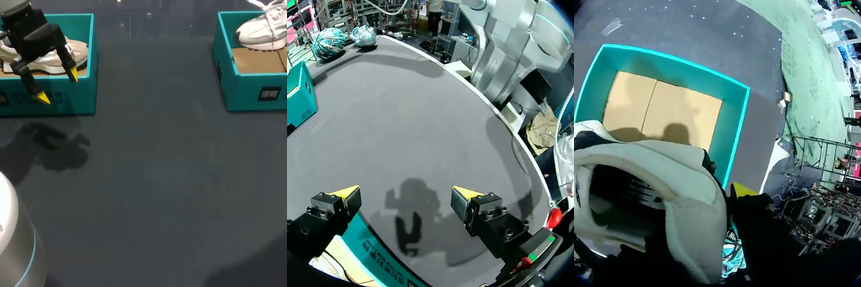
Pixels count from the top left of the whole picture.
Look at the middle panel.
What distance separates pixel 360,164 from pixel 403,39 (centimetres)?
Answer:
about 324.2cm
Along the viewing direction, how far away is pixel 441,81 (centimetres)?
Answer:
about 50.9cm
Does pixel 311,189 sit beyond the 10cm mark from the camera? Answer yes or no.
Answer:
yes
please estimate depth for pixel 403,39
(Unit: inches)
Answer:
about 88.0in
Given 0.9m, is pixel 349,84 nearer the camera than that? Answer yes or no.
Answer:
yes
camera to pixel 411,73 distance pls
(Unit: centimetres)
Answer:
about 49.9cm
